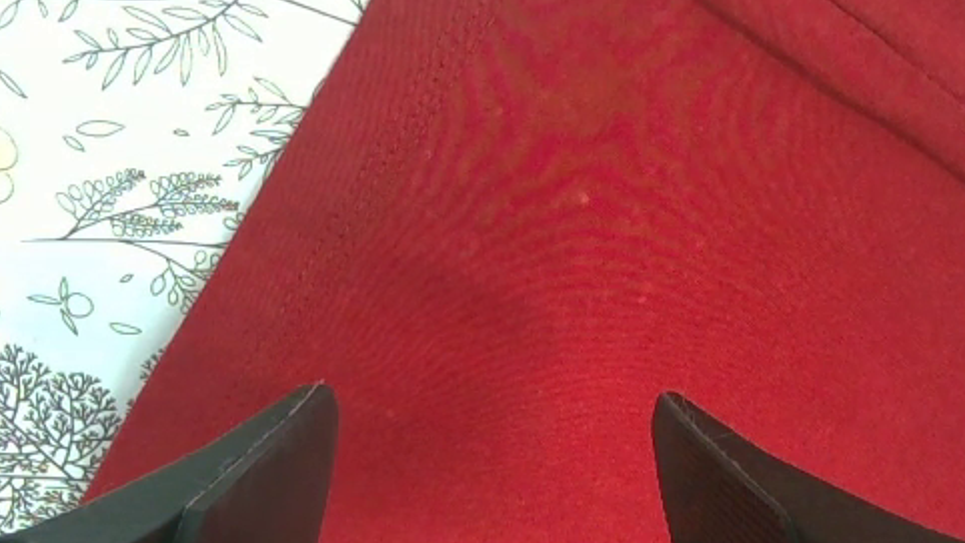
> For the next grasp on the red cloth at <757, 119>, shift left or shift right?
right
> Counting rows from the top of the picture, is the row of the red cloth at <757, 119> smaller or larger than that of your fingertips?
smaller
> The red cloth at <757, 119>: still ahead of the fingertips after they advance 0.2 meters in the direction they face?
no
